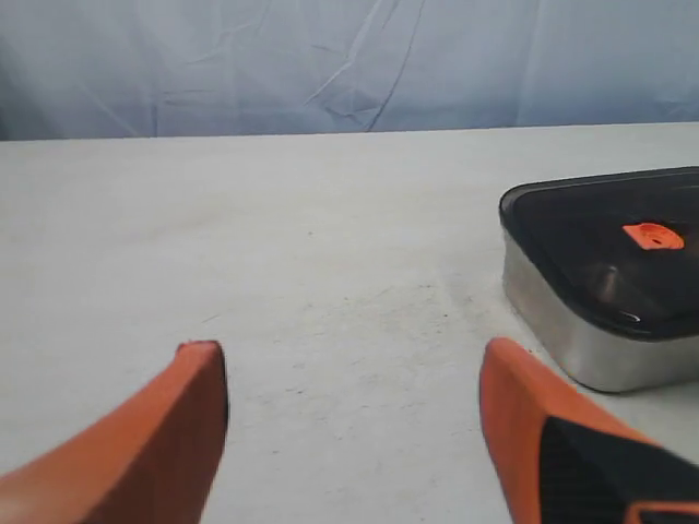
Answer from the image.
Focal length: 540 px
Q1. How far does the camera sit from the lunch box at (568,343)?
A1. 34.1 centimetres, roughly.

Q2. How far across, left or right, is the lunch box at (568,343) from the jaws?
A2. It's 13.7 centimetres right.

